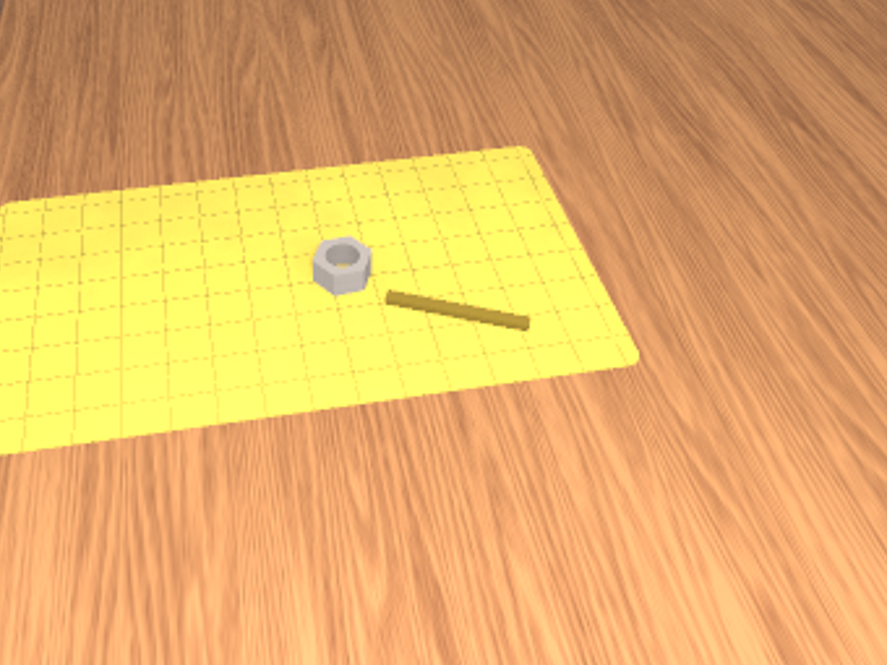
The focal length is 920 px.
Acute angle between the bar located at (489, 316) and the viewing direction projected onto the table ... 82 degrees
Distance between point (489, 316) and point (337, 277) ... 4.3 inches
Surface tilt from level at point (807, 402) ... 0 degrees
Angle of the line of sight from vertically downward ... 44 degrees
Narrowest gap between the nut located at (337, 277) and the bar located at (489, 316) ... 0.7 inches
